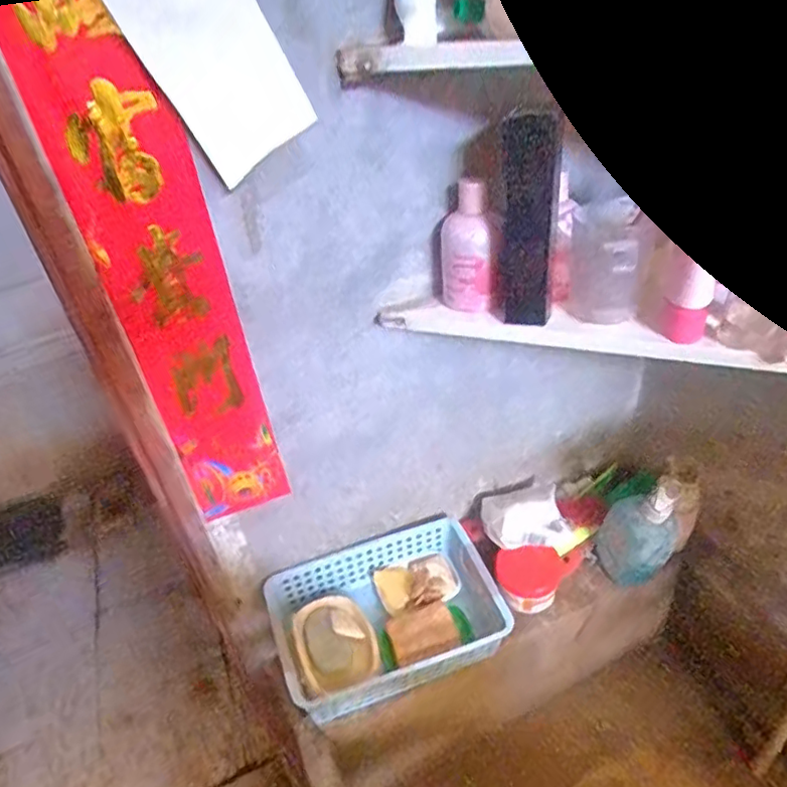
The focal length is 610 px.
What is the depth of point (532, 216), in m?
0.510
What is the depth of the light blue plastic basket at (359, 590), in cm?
75.3
